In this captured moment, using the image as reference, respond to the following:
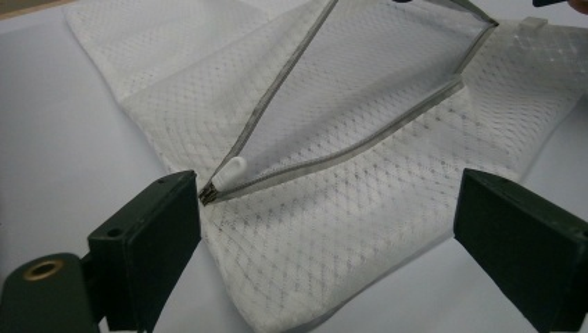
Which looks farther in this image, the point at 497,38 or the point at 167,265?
the point at 497,38

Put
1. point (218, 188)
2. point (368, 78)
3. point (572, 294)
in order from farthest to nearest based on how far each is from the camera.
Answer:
point (368, 78), point (218, 188), point (572, 294)

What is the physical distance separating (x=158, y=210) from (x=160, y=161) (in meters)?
0.11

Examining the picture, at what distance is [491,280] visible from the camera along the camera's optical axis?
123 mm

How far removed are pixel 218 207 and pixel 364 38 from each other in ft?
0.61

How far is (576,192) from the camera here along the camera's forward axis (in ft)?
0.48

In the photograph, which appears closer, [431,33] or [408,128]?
[408,128]

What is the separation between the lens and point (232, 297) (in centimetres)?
12.3

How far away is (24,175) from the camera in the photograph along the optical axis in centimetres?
17.3

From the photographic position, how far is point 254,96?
7.84 inches

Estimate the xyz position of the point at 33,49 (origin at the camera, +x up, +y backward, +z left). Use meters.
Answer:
(0.104, -0.266, 0.231)

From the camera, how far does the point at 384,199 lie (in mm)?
149

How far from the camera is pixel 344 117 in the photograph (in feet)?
0.60

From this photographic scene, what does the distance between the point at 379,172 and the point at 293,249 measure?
0.06 meters

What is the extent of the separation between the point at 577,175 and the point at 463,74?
9.2cm

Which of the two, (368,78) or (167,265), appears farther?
(368,78)

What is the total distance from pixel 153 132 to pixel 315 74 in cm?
11.6

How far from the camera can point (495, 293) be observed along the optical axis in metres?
0.12

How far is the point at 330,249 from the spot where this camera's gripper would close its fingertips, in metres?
0.04

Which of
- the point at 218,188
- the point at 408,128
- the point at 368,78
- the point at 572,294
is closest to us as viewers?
the point at 572,294

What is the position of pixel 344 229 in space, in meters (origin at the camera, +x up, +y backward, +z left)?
(-0.029, -0.140, -0.023)

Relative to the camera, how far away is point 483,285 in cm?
12.2

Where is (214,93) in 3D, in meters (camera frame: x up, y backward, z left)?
(0.050, -0.207, 0.055)

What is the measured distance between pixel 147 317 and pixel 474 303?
0.12 m

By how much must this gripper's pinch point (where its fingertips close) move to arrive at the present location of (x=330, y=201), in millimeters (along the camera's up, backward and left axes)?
(-10, -36, -9)

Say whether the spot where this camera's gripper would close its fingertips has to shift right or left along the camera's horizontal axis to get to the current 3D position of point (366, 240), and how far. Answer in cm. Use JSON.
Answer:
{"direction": "right", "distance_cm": 2.3}

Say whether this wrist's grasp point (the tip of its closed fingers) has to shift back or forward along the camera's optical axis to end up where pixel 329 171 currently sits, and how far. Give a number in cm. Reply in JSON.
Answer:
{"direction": "forward", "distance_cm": 4.7}
